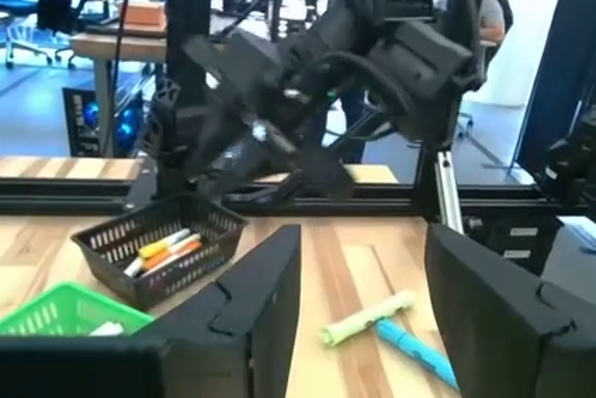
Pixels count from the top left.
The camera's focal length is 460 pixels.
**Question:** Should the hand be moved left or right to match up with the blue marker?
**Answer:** right

